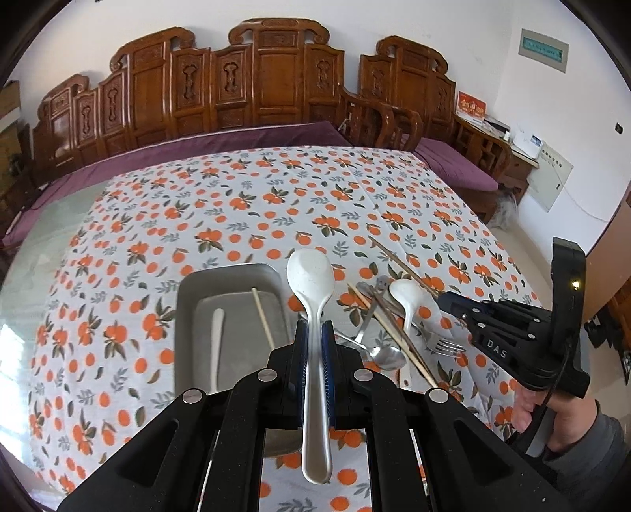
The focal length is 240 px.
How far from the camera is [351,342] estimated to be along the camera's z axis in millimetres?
286

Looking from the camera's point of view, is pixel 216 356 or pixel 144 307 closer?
pixel 216 356

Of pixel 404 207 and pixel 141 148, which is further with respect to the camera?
pixel 141 148

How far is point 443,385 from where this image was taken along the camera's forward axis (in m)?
0.252

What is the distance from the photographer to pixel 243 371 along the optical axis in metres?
0.245

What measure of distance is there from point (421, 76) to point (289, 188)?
1360 mm

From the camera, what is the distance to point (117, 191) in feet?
1.544

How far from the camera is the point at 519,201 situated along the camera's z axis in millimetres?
1308

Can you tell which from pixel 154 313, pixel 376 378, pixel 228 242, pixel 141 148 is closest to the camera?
pixel 376 378

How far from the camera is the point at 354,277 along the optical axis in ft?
1.161

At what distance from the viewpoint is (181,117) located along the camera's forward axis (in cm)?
94.8

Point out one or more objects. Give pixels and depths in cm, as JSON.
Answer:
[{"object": "white fork", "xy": [217, 338], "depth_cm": 26.2}, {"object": "pale chopstick", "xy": [262, 316], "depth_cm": 29.2}, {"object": "metal fork", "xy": [441, 344], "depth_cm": 29.0}, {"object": "grey tray", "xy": [185, 316], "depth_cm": 25.7}, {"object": "white plastic spoon", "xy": [311, 275], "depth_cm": 14.2}]

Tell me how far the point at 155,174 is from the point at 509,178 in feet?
6.125

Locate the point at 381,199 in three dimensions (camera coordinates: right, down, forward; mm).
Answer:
(144, -151, 503)

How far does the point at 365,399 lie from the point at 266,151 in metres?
0.678

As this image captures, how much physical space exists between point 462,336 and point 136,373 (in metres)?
0.448

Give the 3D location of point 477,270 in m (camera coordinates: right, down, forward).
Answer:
(0.313, 0.005, 0.391)

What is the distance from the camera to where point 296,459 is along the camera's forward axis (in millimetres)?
191
